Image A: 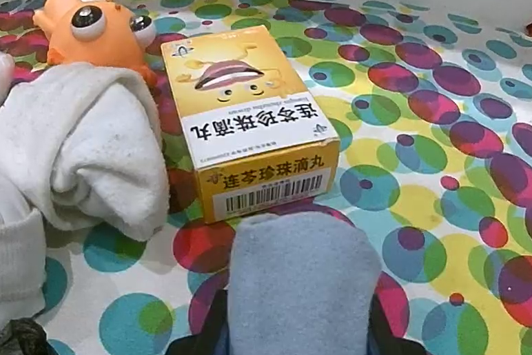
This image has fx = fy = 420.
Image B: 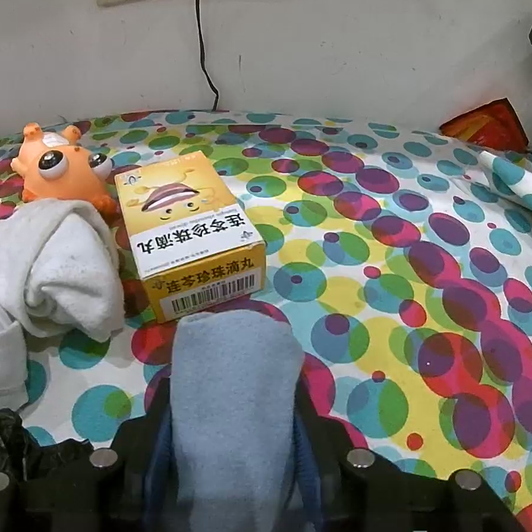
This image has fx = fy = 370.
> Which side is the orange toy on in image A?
left
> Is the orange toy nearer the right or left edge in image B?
left
